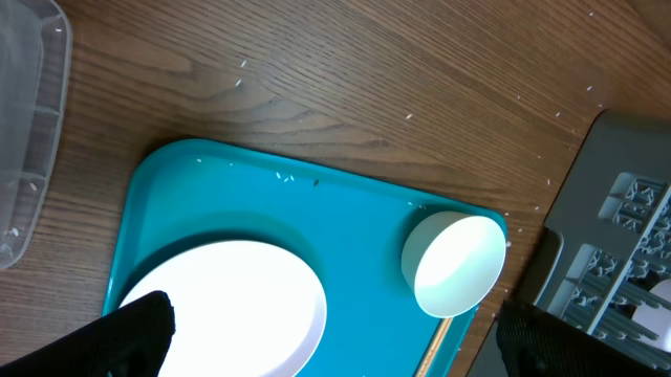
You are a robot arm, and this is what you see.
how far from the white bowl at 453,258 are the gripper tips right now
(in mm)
337
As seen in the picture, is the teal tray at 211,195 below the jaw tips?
no
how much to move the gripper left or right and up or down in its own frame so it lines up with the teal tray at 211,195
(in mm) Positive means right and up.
[-102, -54]
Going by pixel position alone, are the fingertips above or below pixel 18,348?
above
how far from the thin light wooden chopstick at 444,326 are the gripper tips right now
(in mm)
401
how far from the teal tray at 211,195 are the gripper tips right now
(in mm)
211
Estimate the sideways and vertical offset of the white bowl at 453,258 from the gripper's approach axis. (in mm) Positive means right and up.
[137, -176]
